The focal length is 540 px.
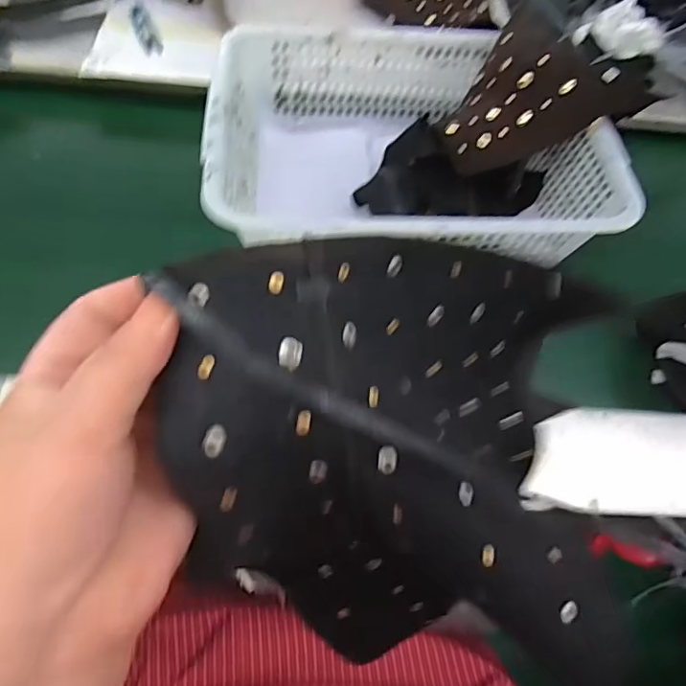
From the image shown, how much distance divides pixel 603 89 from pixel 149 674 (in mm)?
664

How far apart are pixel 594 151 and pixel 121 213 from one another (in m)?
0.577

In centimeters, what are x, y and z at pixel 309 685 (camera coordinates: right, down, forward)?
(-2.8, 29.0, 45.3)

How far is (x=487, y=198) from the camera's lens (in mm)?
590

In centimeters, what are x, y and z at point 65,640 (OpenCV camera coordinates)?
(-7.8, 8.3, 15.0)

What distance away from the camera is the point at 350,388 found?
0.181 metres

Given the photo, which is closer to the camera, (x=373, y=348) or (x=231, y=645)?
(x=373, y=348)

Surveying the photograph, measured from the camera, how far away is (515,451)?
0.292m

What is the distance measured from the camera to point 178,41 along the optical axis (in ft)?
2.230

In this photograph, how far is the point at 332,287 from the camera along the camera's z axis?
0.185 meters

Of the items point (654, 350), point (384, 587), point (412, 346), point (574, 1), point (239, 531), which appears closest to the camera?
point (239, 531)

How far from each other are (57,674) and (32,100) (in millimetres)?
744

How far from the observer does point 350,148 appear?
0.654 m

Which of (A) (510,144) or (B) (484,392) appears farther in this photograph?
(A) (510,144)

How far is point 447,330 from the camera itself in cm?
23.8

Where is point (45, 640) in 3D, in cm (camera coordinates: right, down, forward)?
(-8.1, 8.1, 14.6)

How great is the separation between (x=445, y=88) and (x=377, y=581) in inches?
22.40

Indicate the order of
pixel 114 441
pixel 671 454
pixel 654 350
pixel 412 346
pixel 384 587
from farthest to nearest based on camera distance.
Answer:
pixel 654 350
pixel 671 454
pixel 384 587
pixel 412 346
pixel 114 441

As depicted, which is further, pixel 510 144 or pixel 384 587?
pixel 510 144

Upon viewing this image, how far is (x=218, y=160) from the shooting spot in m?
0.469

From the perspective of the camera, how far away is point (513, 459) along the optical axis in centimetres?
28.9

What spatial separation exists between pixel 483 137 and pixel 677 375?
0.296 meters

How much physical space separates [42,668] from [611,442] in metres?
0.430
